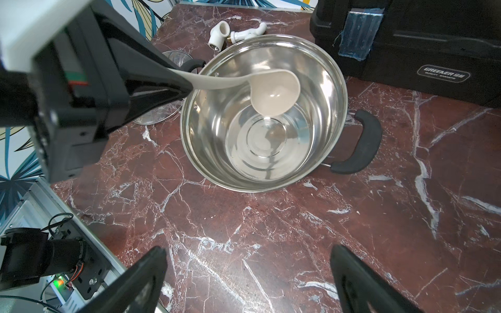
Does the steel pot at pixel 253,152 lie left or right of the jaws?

The answer is right.

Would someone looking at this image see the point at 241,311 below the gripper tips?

Yes.

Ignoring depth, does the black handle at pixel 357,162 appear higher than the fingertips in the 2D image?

Yes.

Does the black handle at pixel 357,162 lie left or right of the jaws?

The answer is right.

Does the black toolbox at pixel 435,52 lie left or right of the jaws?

The answer is right.

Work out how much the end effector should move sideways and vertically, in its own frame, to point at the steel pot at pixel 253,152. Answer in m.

Shift 0.013 metres right and 0.078 metres down.

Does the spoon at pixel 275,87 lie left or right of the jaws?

The answer is right.

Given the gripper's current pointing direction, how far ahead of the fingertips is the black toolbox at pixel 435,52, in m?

About 0.224 metres.

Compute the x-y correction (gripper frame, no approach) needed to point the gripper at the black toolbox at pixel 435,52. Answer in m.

Shift 0.269 metres right and 0.096 metres up.

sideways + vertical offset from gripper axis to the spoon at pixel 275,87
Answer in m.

It's 0.049 metres right and 0.047 metres up in the gripper's frame.

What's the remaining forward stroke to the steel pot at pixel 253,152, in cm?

27.5 centimetres in the pointing direction.

